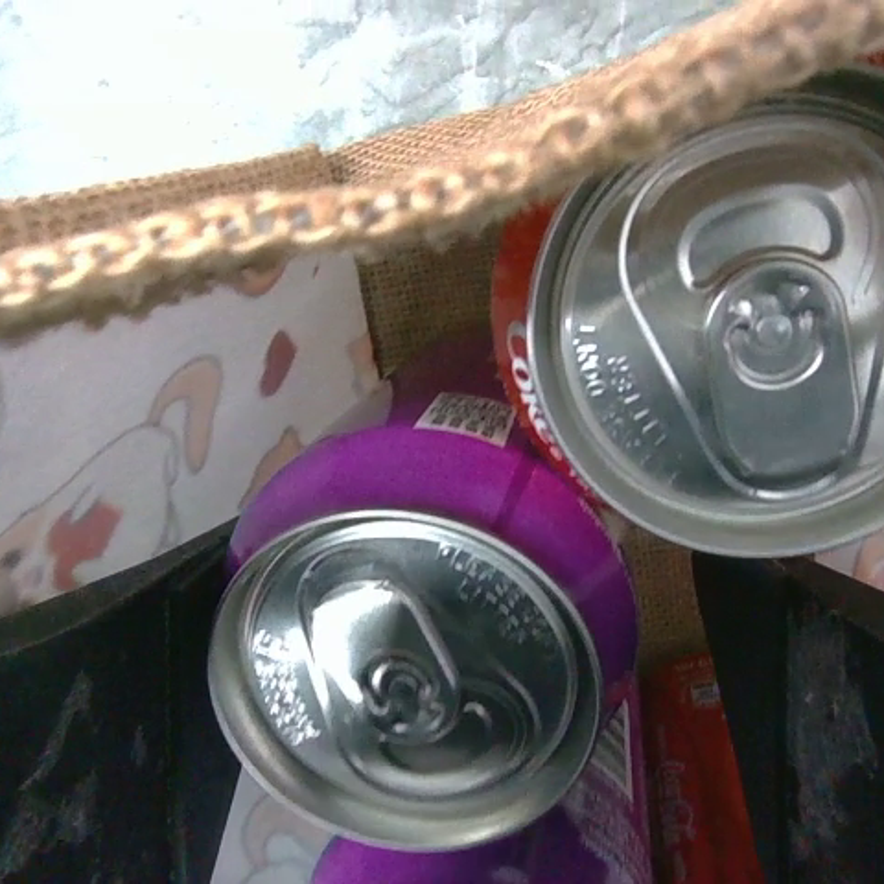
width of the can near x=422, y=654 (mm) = 57
